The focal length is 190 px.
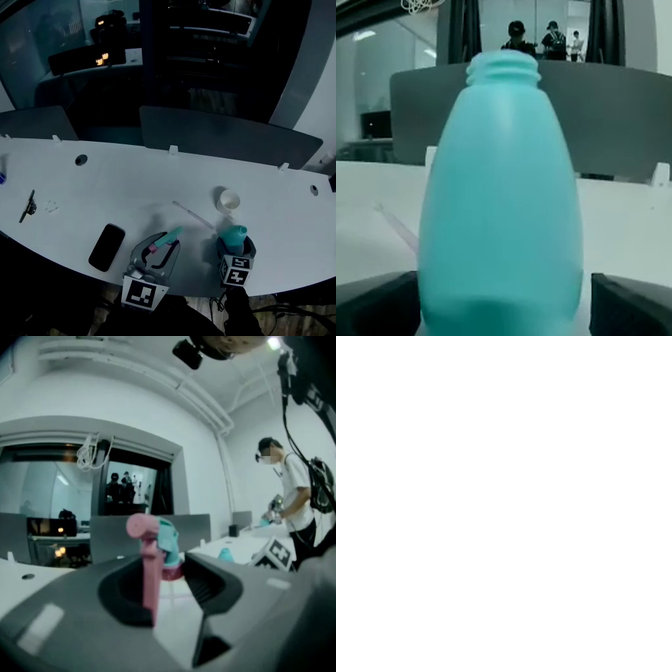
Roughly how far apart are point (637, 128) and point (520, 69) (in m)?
0.404

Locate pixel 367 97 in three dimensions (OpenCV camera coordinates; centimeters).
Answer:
(-107.9, -57.2, 131.2)

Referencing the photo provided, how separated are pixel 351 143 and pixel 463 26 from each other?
4.488 ft

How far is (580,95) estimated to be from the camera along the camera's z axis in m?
0.370

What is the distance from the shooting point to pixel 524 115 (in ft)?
0.206

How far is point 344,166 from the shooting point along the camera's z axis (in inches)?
19.56

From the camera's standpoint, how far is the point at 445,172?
0.206ft

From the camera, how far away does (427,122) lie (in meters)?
0.454

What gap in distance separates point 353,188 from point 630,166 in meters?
0.579

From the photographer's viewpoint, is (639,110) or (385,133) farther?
(385,133)

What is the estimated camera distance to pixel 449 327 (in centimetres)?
5.6

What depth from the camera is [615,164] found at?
1.277 ft

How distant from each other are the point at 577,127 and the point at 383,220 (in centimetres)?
38.3

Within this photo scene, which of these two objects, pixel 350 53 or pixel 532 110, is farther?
pixel 350 53

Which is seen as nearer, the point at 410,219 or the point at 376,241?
the point at 376,241

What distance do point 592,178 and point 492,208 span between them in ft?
1.391

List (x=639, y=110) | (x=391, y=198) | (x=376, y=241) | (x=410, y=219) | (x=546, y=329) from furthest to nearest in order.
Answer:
(x=639, y=110) > (x=391, y=198) > (x=410, y=219) > (x=376, y=241) > (x=546, y=329)

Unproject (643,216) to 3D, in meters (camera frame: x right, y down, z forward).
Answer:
(0.203, 0.068, 0.240)

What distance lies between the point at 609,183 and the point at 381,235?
1.387ft

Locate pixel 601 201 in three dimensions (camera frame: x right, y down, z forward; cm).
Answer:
(16.1, 5.4, 29.7)

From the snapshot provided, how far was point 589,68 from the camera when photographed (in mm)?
351

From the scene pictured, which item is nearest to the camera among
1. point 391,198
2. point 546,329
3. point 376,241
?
point 546,329

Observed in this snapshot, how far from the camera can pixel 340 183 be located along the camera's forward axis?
0.350m
